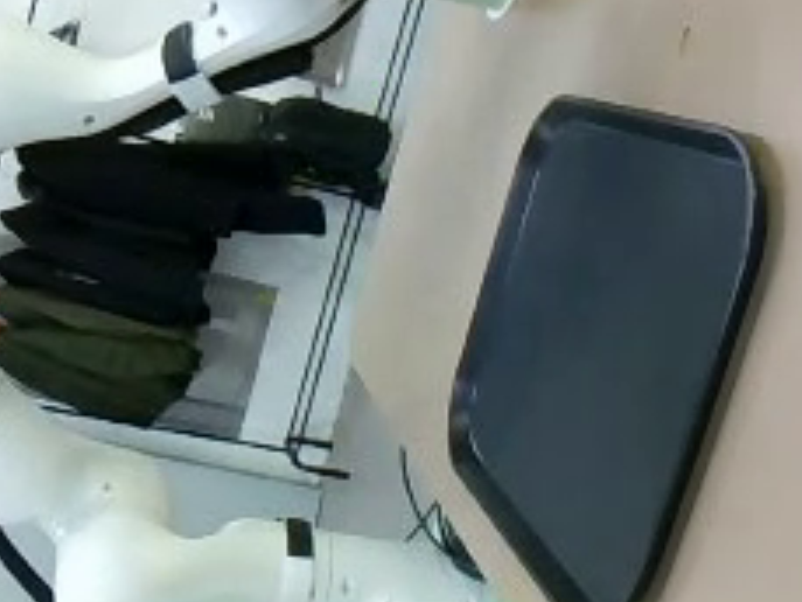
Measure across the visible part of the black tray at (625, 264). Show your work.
True size ≈ 26.6 cm
Edges: (533, 576), (668, 115)
Size in the image = √((668 - 533)² + (576 - 115)²) = 480 px
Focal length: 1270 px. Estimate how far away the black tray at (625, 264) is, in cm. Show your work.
Depth = focal length × true size / size in the image = 1270 × 26.6 / 480 = 70.4 cm
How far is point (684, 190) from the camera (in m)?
0.636
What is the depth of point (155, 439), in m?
4.601
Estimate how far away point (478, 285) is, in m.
0.938
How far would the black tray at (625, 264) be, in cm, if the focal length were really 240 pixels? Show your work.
Depth = focal length × true size / size in the image = 240 × 26.6 / 480 = 13.3 cm
